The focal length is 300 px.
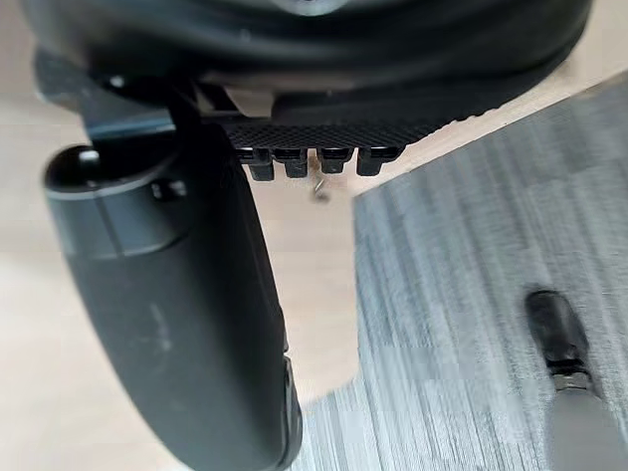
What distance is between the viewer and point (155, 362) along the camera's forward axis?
0.061 meters

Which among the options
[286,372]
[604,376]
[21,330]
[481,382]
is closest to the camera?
[286,372]

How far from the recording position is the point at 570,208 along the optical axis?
482 mm

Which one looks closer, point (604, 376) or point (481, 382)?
point (604, 376)

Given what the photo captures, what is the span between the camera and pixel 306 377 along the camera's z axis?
54.6cm

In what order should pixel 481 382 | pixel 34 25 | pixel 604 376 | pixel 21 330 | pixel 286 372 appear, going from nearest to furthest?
pixel 34 25, pixel 286 372, pixel 21 330, pixel 604 376, pixel 481 382

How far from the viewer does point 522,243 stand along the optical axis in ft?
1.721

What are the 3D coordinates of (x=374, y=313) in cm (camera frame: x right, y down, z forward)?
(14.6, 18.7, 72.2)

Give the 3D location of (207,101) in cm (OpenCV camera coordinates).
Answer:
(-2.0, -2.5, 5.6)

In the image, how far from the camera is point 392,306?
0.689 m

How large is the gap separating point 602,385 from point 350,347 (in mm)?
423

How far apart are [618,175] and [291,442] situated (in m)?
0.607

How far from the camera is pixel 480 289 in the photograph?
22.24 inches

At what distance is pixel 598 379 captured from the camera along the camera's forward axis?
0.448 metres

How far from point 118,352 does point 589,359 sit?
63.9cm

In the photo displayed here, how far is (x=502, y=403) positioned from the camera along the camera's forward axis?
532 mm

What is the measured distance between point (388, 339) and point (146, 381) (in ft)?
2.282

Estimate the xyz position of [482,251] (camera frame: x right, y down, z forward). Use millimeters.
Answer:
(318, 30, 565)

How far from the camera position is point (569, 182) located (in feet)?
1.589

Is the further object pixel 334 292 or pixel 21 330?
pixel 334 292

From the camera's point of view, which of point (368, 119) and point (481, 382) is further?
point (481, 382)

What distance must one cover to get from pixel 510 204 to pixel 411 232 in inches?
7.57
